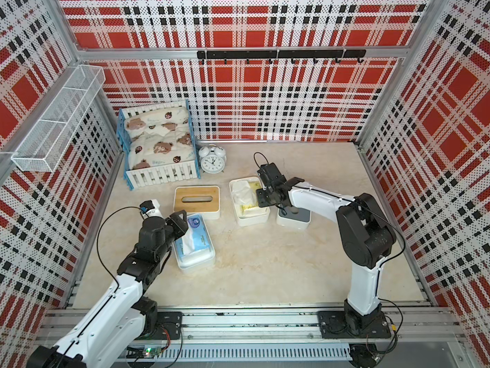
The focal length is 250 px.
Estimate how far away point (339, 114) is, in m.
1.165
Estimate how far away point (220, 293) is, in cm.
81.7
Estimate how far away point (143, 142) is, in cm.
111.5
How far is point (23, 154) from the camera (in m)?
0.657
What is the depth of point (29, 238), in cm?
71.6
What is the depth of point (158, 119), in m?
1.103
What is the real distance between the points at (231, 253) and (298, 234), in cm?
25.5
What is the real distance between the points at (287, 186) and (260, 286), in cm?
35.4
